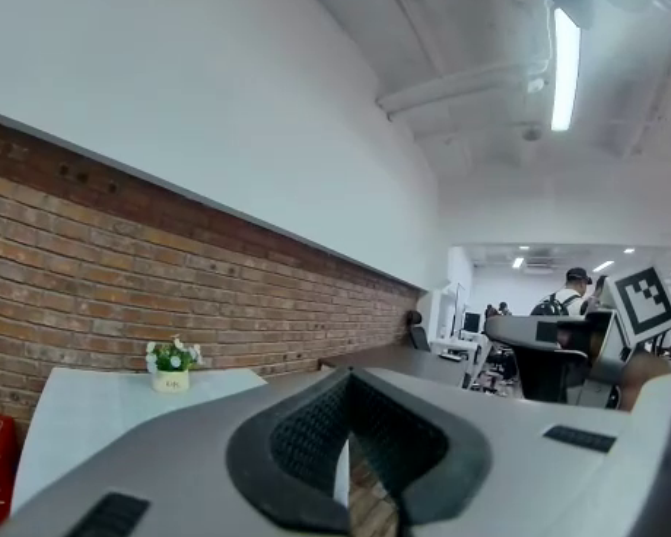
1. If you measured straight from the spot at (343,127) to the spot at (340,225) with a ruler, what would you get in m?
0.62 metres
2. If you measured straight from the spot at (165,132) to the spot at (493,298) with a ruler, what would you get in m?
7.07 metres
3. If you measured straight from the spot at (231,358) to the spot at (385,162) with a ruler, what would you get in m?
1.69 metres
